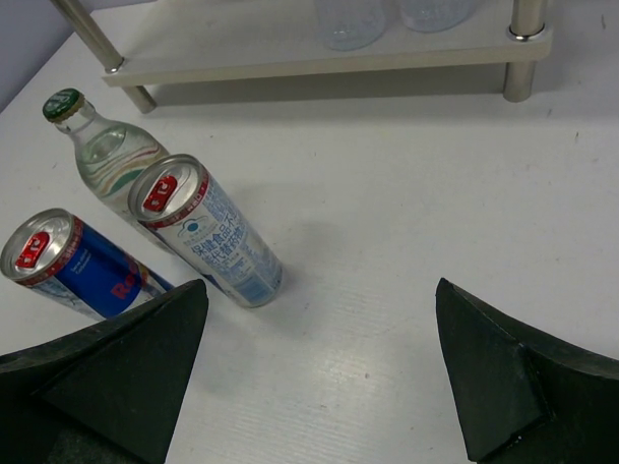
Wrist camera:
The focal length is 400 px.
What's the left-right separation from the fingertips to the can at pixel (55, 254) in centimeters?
16 centimeters left

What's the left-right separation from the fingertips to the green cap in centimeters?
17 centimeters left

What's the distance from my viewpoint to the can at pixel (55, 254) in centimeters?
24 centimeters

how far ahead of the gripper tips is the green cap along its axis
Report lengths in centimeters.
15 centimeters

